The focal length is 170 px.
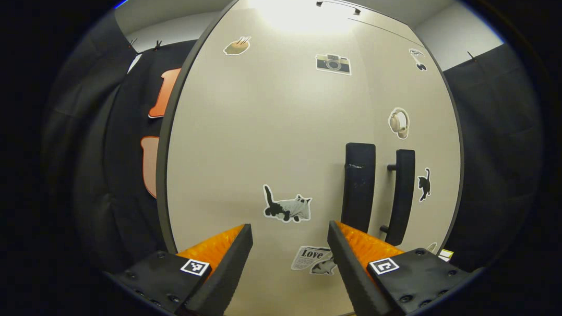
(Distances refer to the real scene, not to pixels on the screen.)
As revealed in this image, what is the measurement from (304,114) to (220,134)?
101 millimetres

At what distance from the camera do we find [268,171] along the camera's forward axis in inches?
7.13

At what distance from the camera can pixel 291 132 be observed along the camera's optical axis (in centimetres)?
18.5

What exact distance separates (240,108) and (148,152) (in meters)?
0.627

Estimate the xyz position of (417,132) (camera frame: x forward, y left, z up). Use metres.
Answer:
(0.190, -0.207, 0.041)

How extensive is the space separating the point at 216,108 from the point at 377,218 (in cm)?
26.0

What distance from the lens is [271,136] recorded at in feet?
0.605

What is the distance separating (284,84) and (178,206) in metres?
0.219

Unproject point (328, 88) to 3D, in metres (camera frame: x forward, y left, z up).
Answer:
(0.191, -0.061, 0.101)

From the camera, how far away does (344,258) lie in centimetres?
8.9

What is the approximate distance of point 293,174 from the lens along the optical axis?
182mm

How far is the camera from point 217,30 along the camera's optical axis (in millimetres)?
193

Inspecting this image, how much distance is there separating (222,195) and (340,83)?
8.60 inches

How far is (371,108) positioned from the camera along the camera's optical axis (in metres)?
0.191

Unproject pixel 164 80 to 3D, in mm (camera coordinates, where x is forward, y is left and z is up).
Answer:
(577, 573, 411)

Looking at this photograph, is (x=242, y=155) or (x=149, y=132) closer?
(x=242, y=155)

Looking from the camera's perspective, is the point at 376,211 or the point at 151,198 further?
the point at 151,198

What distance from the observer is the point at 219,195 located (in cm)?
17.7

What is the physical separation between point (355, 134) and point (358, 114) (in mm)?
31

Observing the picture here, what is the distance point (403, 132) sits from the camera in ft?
0.620
